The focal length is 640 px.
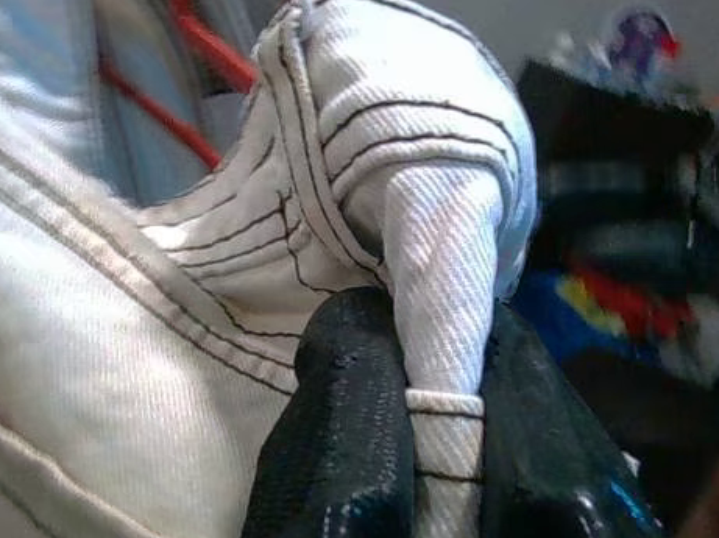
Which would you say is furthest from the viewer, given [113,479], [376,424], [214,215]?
[214,215]

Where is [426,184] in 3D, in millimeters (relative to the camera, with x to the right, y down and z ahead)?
(8, -10, 78)

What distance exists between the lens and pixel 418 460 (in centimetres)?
6.5

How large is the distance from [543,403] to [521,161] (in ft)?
0.117

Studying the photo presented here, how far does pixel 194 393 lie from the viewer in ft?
0.338

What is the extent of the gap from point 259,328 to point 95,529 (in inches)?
1.61

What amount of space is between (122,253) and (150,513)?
0.164 feet

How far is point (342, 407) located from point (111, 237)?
0.239 ft

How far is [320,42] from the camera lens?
100 millimetres

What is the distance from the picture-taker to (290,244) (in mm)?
111

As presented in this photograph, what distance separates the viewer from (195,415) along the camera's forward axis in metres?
0.100

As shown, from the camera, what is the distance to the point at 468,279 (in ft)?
0.240

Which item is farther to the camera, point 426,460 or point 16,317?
point 16,317

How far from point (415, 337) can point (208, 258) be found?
6.3cm

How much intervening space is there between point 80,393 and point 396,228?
5.7 cm

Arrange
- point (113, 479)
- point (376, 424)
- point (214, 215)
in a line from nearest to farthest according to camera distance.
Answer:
point (376, 424)
point (113, 479)
point (214, 215)

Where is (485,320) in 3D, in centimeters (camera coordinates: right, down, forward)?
(1.5, 0.6, 7.3)

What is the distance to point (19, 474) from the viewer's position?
9.5cm

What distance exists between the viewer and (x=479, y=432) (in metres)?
0.065

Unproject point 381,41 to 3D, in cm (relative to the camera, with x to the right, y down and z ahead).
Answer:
(0.3, -3.5, 9.7)

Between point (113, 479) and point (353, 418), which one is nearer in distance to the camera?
point (353, 418)

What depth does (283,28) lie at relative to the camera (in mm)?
104

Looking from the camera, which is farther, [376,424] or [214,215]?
[214,215]
